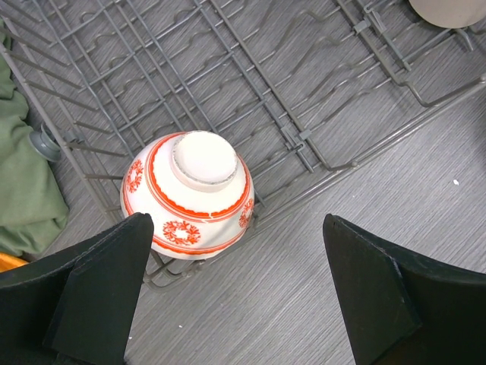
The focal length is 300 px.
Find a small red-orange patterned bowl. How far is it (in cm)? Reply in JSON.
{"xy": [187, 179], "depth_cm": 20.5}
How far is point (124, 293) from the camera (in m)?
0.114
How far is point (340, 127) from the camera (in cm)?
29.3
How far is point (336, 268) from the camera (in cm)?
12.9
